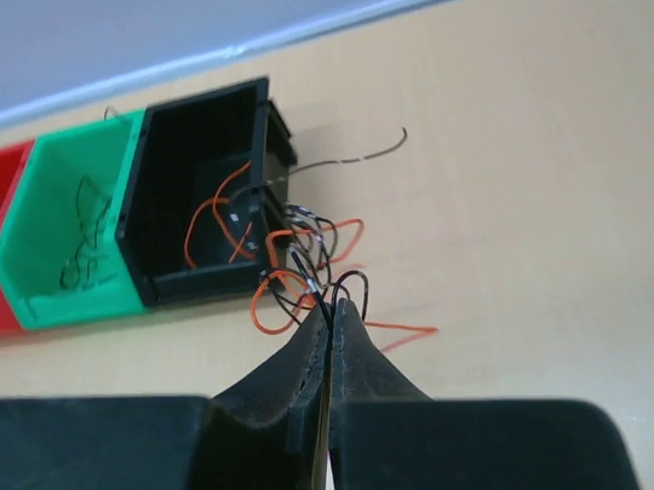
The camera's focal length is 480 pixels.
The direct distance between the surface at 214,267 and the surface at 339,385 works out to 302 mm.
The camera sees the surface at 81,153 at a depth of 479 mm.
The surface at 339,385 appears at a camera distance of 82 mm.
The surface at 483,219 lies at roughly 367 mm from the camera.
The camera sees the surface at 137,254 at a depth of 379 mm.
